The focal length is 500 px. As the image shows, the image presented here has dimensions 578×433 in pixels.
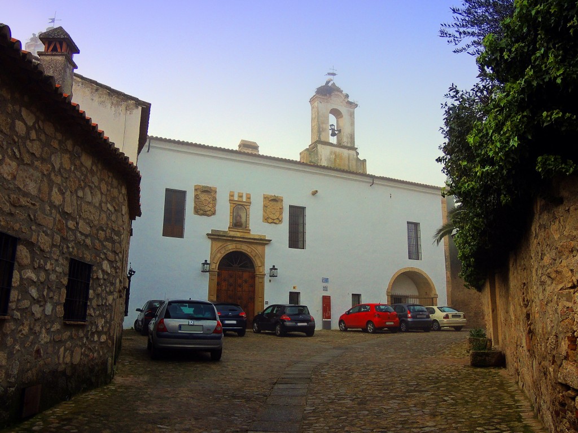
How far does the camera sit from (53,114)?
17.9ft

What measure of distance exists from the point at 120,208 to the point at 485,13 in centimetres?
691

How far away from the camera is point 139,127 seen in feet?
58.0

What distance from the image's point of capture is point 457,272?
104 ft

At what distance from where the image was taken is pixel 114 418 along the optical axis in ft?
18.2

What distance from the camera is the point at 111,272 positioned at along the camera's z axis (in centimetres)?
810

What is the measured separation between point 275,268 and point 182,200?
5.42m

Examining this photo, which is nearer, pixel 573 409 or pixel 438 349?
pixel 573 409

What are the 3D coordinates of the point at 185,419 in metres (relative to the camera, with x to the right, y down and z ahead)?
(-1.18, 2.32, 5.66)

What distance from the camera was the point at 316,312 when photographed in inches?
967

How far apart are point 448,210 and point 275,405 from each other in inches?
1322

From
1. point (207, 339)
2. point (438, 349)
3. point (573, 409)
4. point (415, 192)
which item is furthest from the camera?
point (415, 192)

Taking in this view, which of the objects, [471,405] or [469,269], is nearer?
[471,405]

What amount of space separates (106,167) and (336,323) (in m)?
19.3

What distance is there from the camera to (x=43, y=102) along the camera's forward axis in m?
5.21

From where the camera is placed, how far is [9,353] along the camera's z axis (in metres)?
4.73

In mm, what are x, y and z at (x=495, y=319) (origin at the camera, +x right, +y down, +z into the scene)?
(4746, 2376, 11367)

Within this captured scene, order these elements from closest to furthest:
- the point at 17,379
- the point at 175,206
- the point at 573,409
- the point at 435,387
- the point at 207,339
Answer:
1. the point at 573,409
2. the point at 17,379
3. the point at 435,387
4. the point at 207,339
5. the point at 175,206

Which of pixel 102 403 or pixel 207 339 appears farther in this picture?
pixel 207 339

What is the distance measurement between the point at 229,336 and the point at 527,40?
15301mm

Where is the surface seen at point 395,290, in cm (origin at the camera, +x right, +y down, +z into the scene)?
(600, 419, 2795)

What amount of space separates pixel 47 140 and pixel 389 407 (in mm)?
5173

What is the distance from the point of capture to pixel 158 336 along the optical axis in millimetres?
10258
